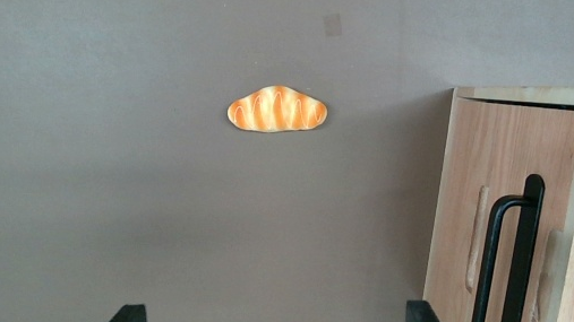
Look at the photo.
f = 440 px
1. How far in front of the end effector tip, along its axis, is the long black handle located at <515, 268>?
Estimated 21.2 centimeters.
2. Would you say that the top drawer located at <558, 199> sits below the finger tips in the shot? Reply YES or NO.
NO.
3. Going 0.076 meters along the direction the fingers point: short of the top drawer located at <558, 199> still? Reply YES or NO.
YES
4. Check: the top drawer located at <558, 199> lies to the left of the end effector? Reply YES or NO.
NO
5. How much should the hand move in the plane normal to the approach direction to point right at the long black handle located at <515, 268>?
You'd move 19.9 centimeters right and 9.1 centimeters down.
